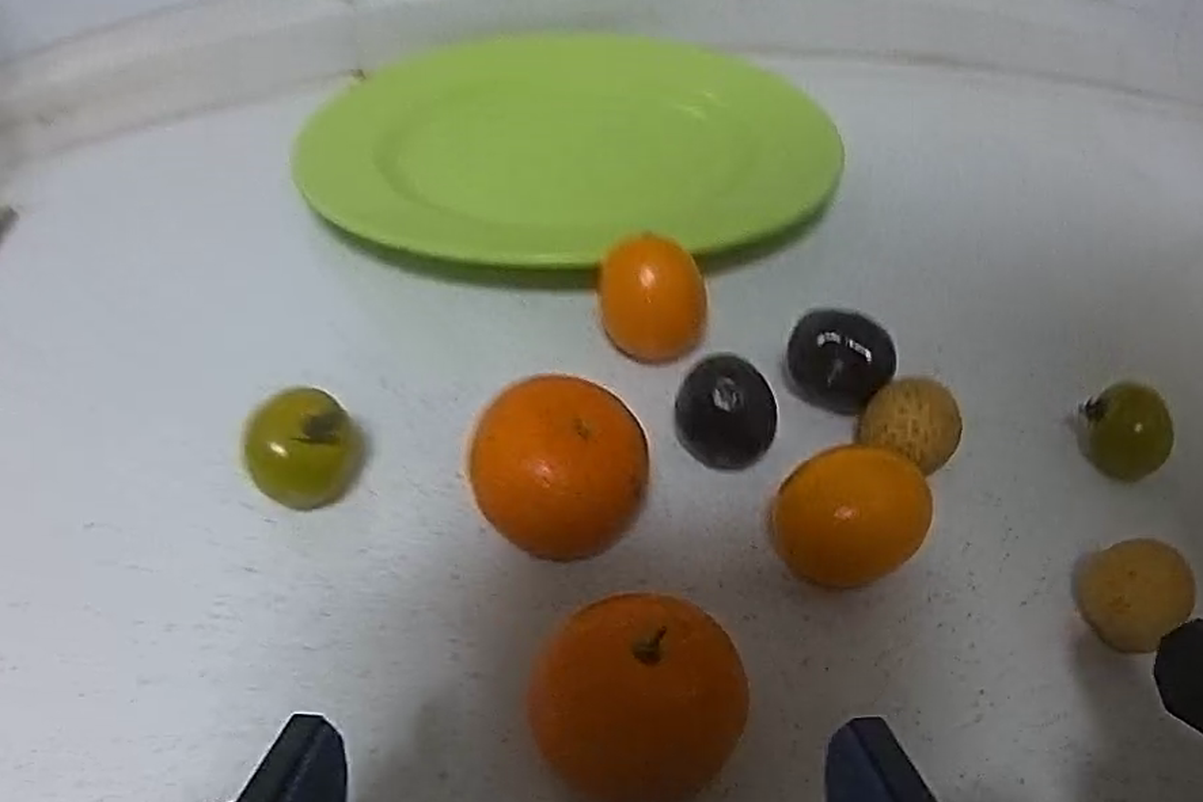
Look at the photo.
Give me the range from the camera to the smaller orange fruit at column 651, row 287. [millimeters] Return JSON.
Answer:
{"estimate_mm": 216}
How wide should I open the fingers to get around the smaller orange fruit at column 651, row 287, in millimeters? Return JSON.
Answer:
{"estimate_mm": 29}
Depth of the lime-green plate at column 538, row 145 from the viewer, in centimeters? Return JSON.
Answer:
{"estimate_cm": 31.7}
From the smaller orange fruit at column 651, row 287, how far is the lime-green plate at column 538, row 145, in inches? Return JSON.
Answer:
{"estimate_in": 5.5}
